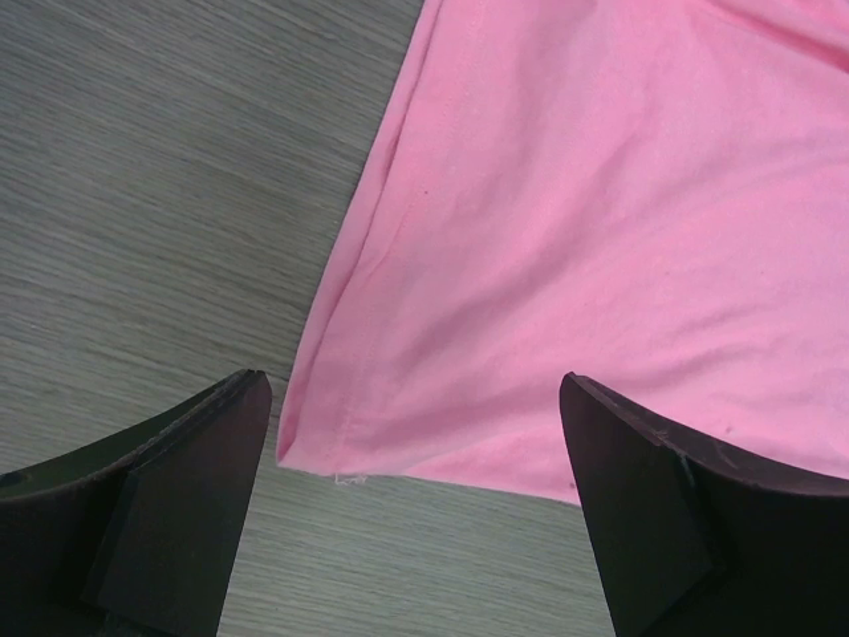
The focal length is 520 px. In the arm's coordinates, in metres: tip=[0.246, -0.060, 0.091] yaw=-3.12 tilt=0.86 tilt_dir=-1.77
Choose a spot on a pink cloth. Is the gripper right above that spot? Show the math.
Pink cloth: at (602, 193)
Going straight down, the gripper lands at: (373, 356)
Gap right in the picture ≈ 0.108 m
Gap up in the picture ≈ 0.074 m
Picture right, in the arm's axes = (cos(yaw), sin(yaw)) = (cos(-3.12), sin(-3.12)) = (-1.000, -0.022)
Picture up, in the arm's axes = (-sin(yaw), cos(yaw)) = (0.022, -1.000)
Move = gap right × picture right + gap up × picture up = 0.108 × (-1.000, -0.022) + 0.074 × (0.022, -1.000) = (-0.106, -0.076) m
Goal = tip + move = (0.246, -0.060) + (-0.106, -0.076) = (0.140, -0.136) m
Distance to move = √((-0.106)² + (-0.076)²) = 0.130 m
Lined up (within 0.02 m)? 0.130 ≥ 0.02, so no
